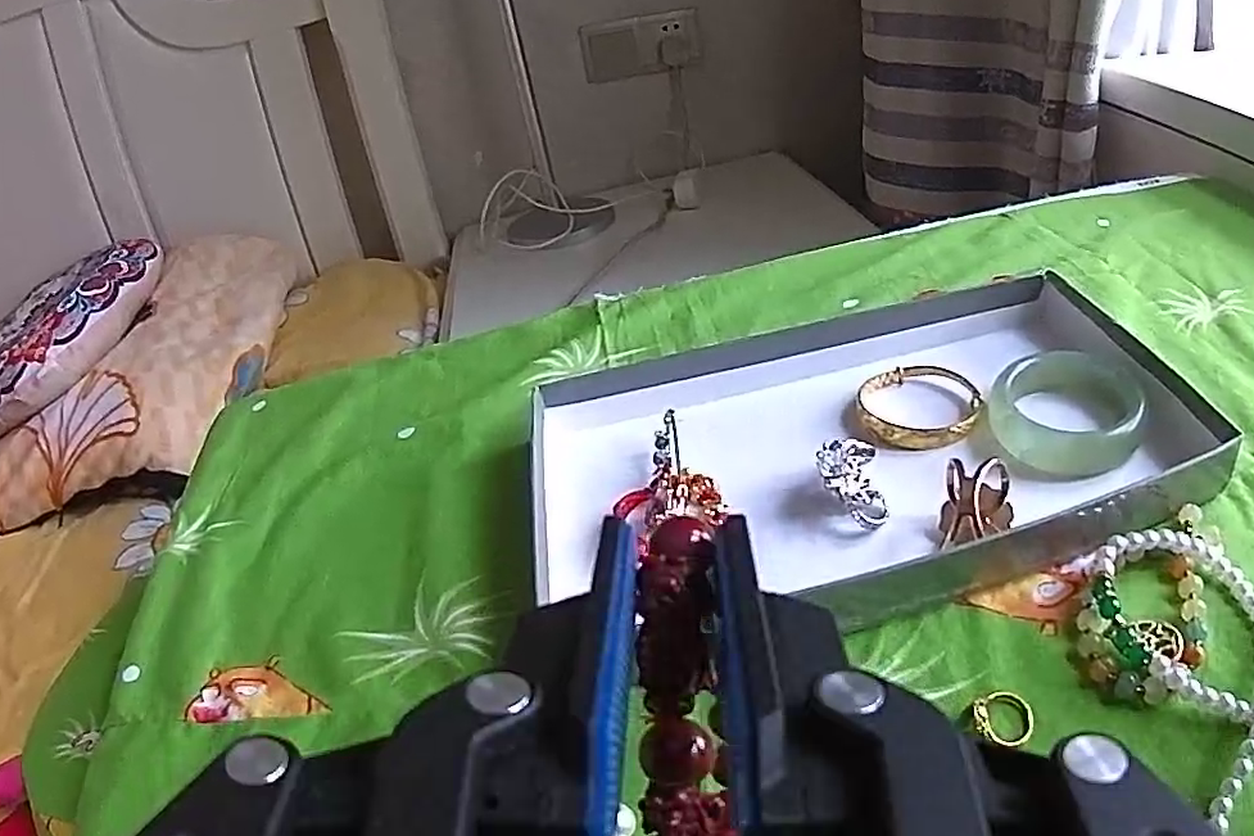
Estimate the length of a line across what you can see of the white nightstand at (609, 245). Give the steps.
Physical span: about 52.2 cm
Opposite edges: (448, 285), (829, 191)
Span in the image = sqrt((829 - 448)^2 + (285 - 191)^2) = 392 px
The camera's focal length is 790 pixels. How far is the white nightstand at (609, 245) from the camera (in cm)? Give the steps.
Distance from the camera = focal length * physical span / span in the image = 790 * 52.2 / 392 = 105.2 cm
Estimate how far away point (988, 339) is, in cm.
41.8
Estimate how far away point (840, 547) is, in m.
0.312
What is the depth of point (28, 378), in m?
0.697
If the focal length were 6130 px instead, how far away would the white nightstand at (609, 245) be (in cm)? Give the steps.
Distance from the camera = focal length * physical span / span in the image = 6130 * 52.2 / 392 = 816.3 cm
